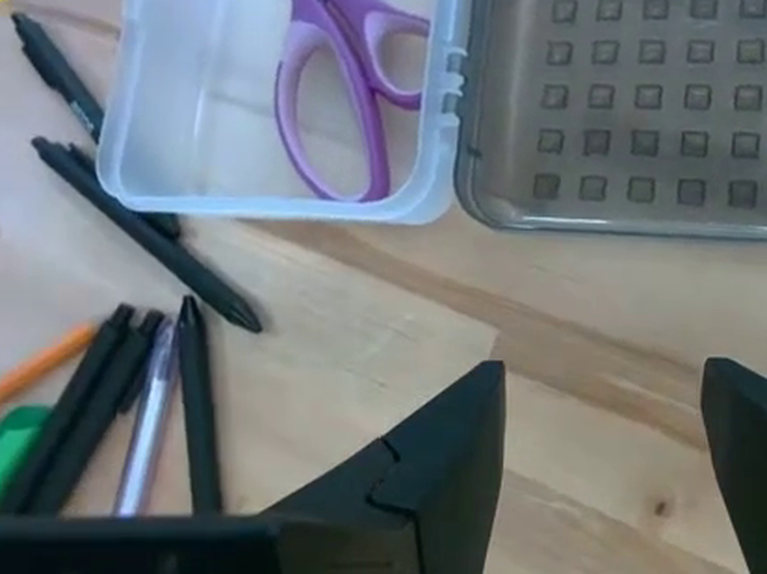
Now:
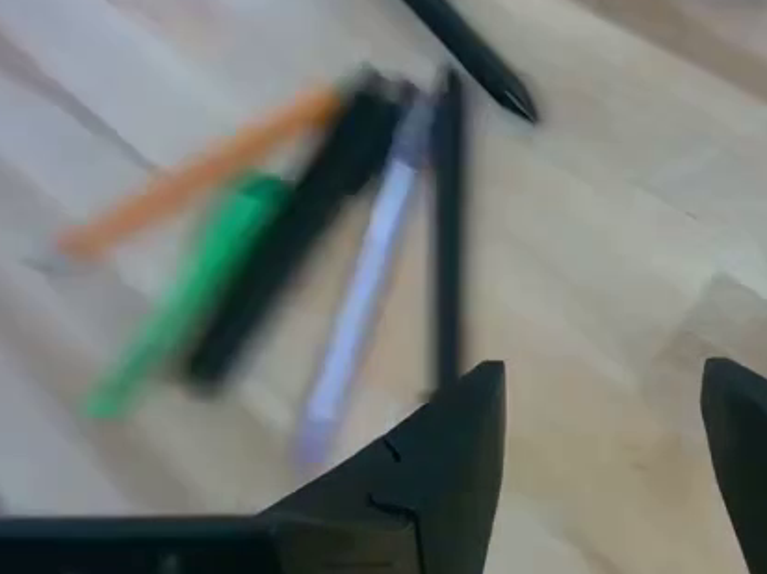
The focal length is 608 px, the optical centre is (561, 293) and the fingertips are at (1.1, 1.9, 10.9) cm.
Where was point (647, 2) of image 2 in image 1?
[331, 234]
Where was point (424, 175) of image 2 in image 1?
[177, 384]
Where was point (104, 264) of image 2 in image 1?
out of view
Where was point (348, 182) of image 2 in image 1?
[113, 402]
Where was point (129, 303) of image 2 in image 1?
out of view
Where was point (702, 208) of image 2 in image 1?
[388, 377]
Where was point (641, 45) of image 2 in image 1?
[332, 264]
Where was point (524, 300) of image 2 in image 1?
[268, 470]
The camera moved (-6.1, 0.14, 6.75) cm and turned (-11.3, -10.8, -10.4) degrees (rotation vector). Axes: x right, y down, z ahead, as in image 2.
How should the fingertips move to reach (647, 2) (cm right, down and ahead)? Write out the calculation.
Match in image 1: (331, 234)
Lens distortion: small
Without the rotation = (331, 234) rotated by (11.3, 10.8, 10.4) degrees = (472, 85)
Disparity in x = 472 - 647 = -175 px
Pixels from centre = 472 - 561 = -89 px
Depth = (focal length * move right - pixels from centre * move ahead) / disparity = (608 * (-6.1) - (-89) * 6.75) / (-175) = (-3708.8 - (-600.75)) / (-175) = -3108.05 / (-175) = 17.8 cm
Right of the camera = (x - centre x) * depth / focal length = (647 - 561) * 17.8 / 608 = 2.5 cm
Down from the camera = (y - centre y) * depth / focal length = (2 - 293) * 17.8 / 608 = -8.5 cm
From the fingertips = (right, down, depth) - fingertips = (2.5, -8.5, 17.8) - (1.1, 1.9, 10.9) = (1.4, -10.4, 6.9) cm
Between the fingers? no
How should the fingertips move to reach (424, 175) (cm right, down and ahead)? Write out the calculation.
Match in image 1: (177, 384)
Lens distortion: small
Without the rotation = (177, 384) rotated by (11.3, 10.8, 10.4) degrees = (323, 206)
Disparity in x = 323 - 424 = -101 px
Pixels from centre = 323 - 561 = -238 px
Depth = (focal length * move right - pixels from centre * move ahead) / disparity = (608 * (-6.1) - (-238) * 6.75) / (-101) = (-3708.8 - (-1606.5)) / (-101) = -2102.3 / (-101) = 20.8 cm
Right of the camera = (x - centre x) * depth / focal length = (424 - 561) * 20.8 / 608 = -4.7 cm
Down from the camera = (y - centre y) * depth / focal length = (175 - 293) * 20.8 / 608 = -4.0 cm
From the fingertips = (right, down, depth) - fingertips = (-4.7, -4.0, 20.8) - (1.1, 1.9, 10.9) = (-5.8, -5.9, 9.9) cm
Between the fingers? no
